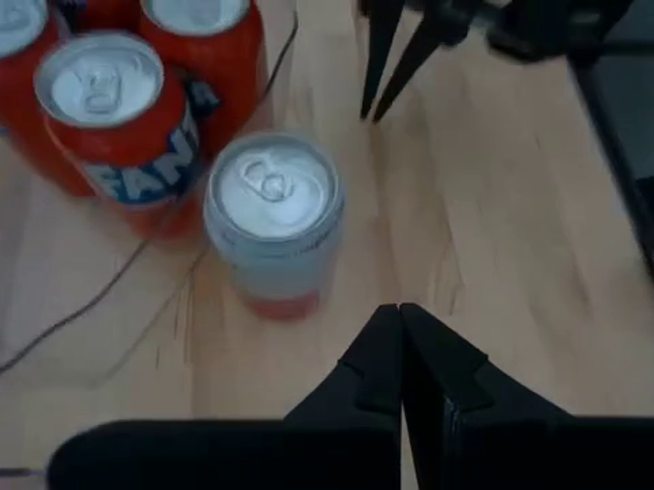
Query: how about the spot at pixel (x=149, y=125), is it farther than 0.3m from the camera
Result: Nope
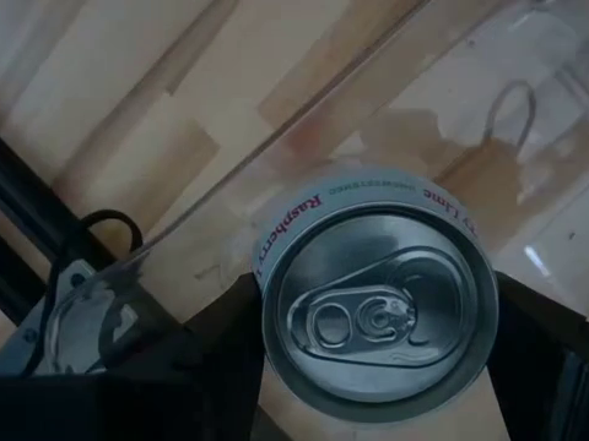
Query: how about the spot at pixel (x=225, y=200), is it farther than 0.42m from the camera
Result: Nope
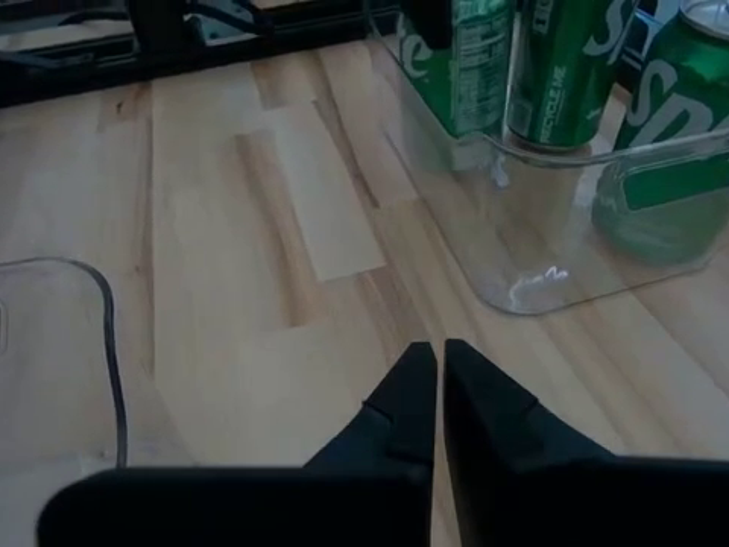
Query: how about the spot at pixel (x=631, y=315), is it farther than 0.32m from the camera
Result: Nope
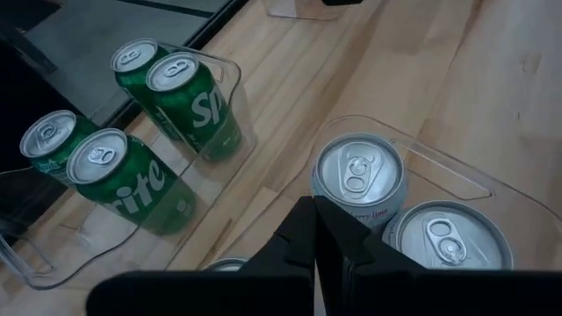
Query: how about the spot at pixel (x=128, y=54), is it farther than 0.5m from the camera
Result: Nope
